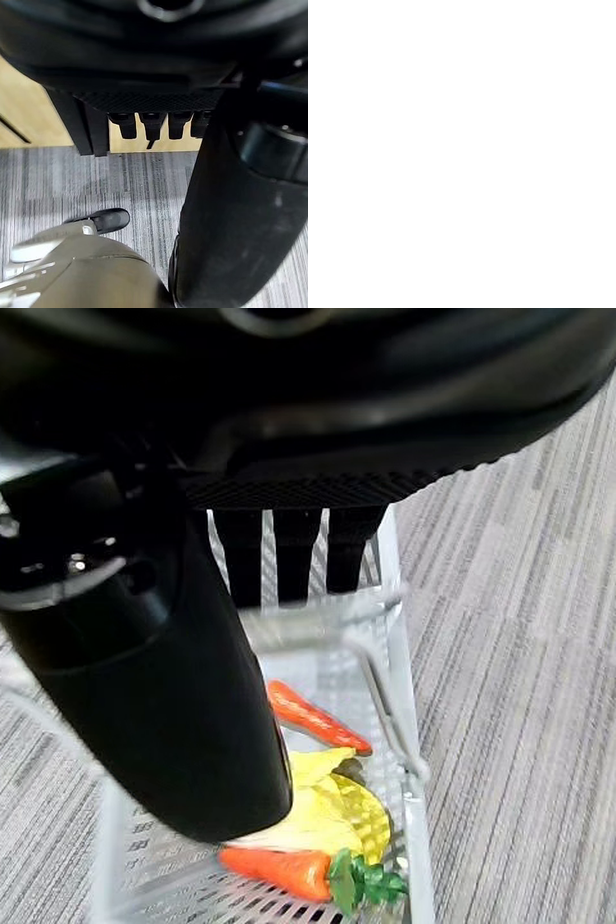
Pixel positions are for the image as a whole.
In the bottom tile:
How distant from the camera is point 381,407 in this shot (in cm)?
5.0

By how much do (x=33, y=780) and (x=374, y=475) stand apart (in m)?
0.75

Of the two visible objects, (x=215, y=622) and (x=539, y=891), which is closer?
(x=215, y=622)

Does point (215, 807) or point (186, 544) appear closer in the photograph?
point (186, 544)

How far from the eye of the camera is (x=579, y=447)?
0.85 m

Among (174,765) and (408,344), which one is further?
(174,765)

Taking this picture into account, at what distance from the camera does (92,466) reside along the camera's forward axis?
5.1 cm

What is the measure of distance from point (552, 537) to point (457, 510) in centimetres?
16.7

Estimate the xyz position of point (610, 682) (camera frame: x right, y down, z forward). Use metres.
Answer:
(0.439, 0.098, 0.612)

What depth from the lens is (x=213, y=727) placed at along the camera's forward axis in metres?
0.07

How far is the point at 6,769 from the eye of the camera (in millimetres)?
593

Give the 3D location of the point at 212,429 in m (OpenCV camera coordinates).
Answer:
(-0.013, -0.024, 0.050)

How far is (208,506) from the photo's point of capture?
0.225 feet

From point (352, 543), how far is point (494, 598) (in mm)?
598

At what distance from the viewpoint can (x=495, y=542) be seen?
0.75 m

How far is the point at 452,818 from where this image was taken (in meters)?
0.53

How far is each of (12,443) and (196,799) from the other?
74 mm
